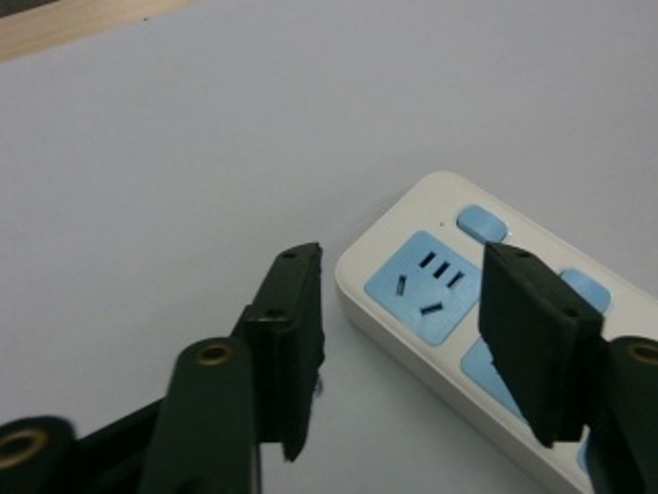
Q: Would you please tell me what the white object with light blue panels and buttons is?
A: It is a power strip.
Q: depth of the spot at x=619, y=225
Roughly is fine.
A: roughly 20 cm
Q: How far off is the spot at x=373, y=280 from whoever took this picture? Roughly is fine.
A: roughly 16 cm
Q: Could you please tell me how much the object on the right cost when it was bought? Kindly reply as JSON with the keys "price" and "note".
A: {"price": null, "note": "The price can't be told from this photo."}
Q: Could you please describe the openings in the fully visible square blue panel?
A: The panel has five dark, narrow slots, three of them parallel in a row and two slanted at different angles.
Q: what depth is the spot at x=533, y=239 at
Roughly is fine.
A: roughly 16 cm
